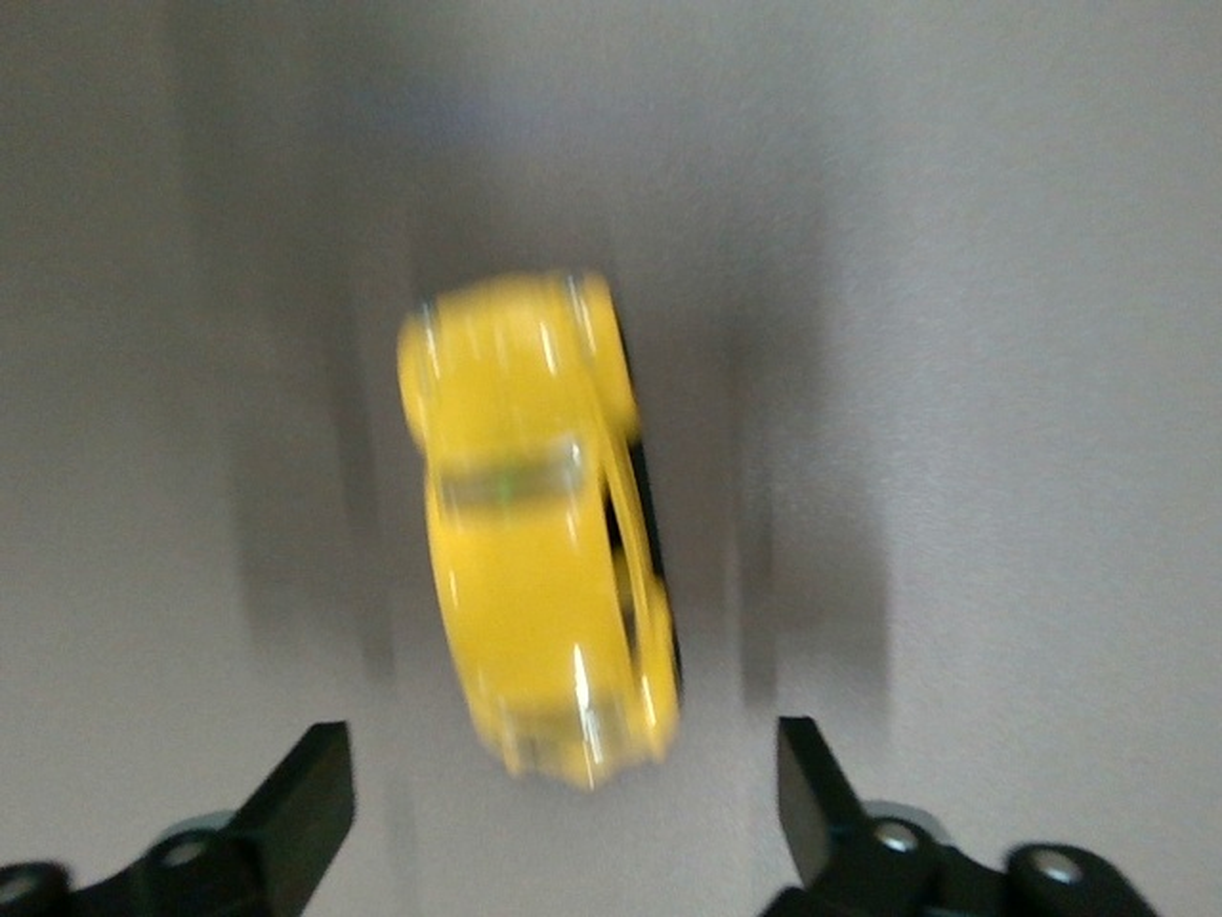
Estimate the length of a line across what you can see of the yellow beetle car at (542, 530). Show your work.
Physical span ≈ 12.2 cm
Opposite edges: (497, 277), (588, 787)
Span in the image = √((588 - 497)² + (787 - 277)²) = 518 px
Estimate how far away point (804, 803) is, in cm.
12.7
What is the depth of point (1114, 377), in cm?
15.3
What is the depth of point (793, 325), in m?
0.158
